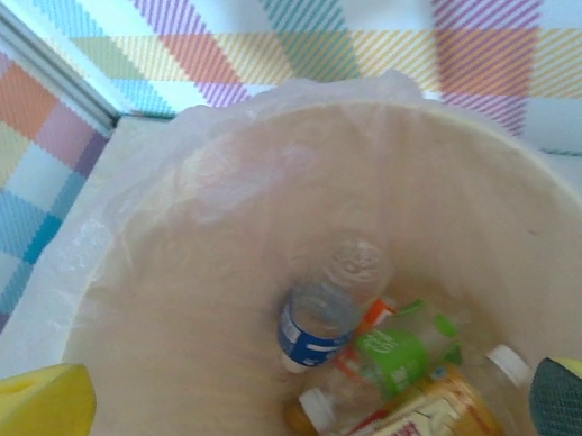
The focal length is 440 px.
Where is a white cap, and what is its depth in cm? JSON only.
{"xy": [316, 402], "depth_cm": 37.0}
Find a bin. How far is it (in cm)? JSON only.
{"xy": [181, 261], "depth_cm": 28.2}
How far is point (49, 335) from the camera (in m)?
0.227
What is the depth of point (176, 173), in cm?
24.5
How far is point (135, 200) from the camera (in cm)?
24.4
